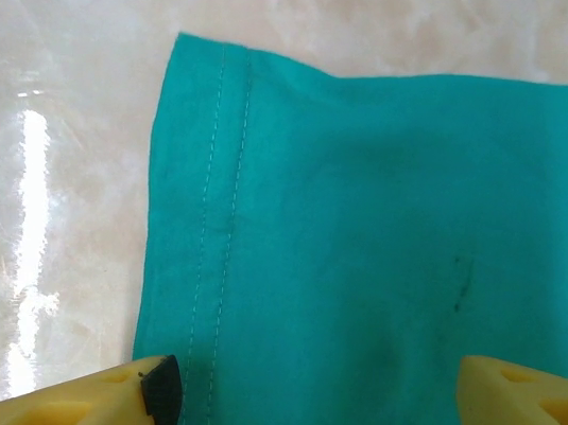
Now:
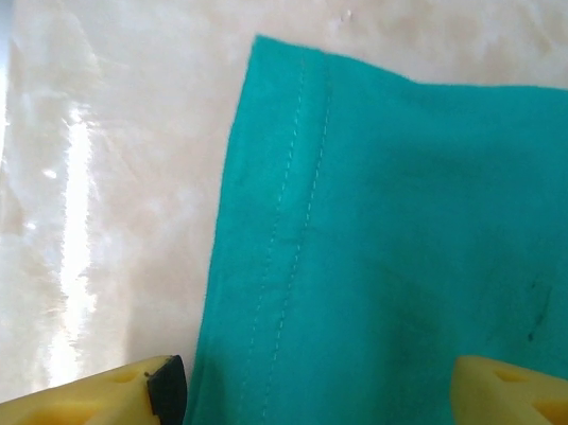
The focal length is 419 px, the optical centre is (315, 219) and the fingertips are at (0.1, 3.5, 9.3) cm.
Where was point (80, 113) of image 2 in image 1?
[22, 80]
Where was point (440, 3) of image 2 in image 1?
out of view
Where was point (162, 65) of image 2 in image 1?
[105, 35]
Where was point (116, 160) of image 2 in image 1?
[61, 126]
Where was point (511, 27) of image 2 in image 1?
[441, 5]
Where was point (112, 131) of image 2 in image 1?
[56, 98]
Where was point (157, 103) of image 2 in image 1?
[101, 71]
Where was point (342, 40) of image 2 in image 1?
[281, 15]
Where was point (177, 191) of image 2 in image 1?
[122, 156]
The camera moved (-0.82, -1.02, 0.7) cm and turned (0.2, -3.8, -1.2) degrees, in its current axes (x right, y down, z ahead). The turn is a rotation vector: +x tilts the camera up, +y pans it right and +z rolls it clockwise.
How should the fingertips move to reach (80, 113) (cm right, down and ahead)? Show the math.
Same point in image 1: (22, 80)
Lens distortion: small
Corrected for the turn = (22, 80) rotated by (-0.2, 3.8, 1.2) degrees = (65, 82)
Shift in y = 82 - 113 = -31 px
Pixels from centre = 82 - 219 = -137 px
Depth = (focal length * move down - pixels from centre * move ahead) / shift = (419 * (-1.02) - (-137) * 0.7) / (-31) = (-427.38 - (-95.9)) / (-31) = -331.48 / (-31) = 10.7 cm
Right of the camera = (x - centre x) * depth / focal length = (80 - 315) * 10.7 / 419 = -6.0 cm
Down from the camera = (y - centre y) * depth / focal length = (113 - 219) * 10.7 / 419 = -2.7 cm
Offset = (right, down, depth) - fingertips = (-6.0, -2.7, 10.7) - (0.1, 3.5, 9.3) = (-6.1, -6.2, 1.4) cm
Would closing now pinch that exact spot? no
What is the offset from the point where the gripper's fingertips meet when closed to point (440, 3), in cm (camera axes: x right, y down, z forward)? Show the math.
Same point in image 1: out of view, so can't triangulate
Depth by eye ≈ 12.5 cm
Right of the camera = (x - centre x) * depth / focal length = (440 - 315) * 12.5 / 419 = 3.7 cm
Down from the camera = (y - centre y) * depth / focal length = (3 - 219) * 12.5 / 419 = -6.4 cm
Offset = (right, down, depth) - fingertips = (3.7, -6.4, 12.5) - (0.1, 3.5, 9.3) = (3.6, -9.9, 3.2) cm
Would closing now pinch that exact spot? no
